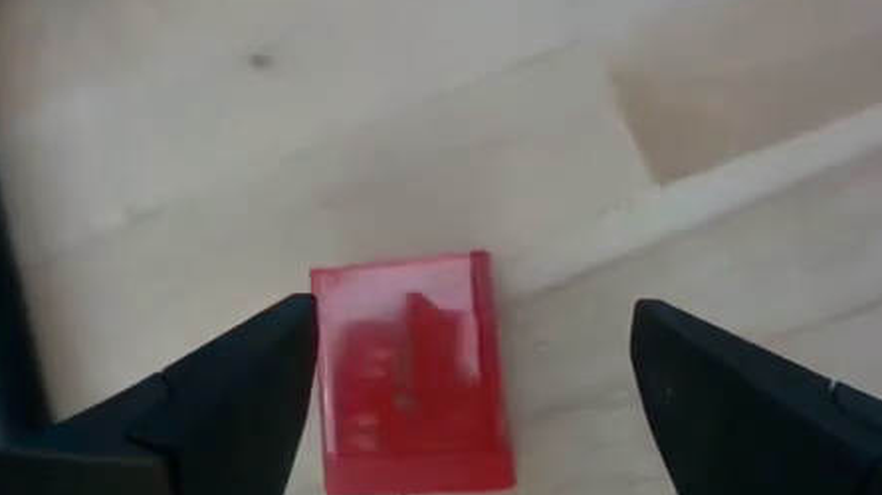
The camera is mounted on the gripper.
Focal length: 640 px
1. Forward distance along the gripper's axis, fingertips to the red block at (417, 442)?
1.1 inches
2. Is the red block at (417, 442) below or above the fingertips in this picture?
below
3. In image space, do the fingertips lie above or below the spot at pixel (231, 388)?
above
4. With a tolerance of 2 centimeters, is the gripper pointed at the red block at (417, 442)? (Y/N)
N
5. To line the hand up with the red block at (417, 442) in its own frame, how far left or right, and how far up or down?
0.4 inches left, then 1.9 inches down
